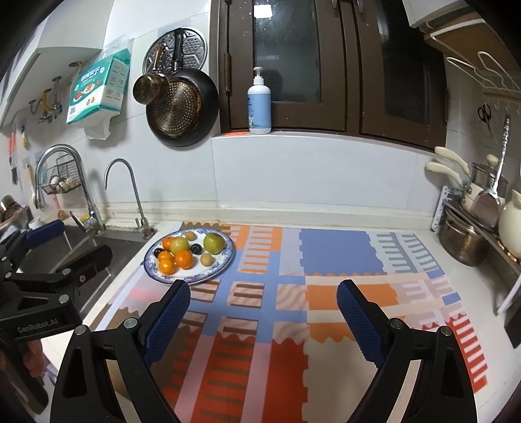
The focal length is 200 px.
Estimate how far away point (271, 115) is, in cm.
46.9
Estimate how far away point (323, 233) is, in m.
0.516
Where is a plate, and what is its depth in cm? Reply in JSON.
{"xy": [199, 273], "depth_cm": 38.5}
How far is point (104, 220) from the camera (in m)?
0.629
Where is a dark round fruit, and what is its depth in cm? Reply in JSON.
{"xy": [196, 249], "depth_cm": 44.1}
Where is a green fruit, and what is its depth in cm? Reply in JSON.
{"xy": [214, 243], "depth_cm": 42.9}
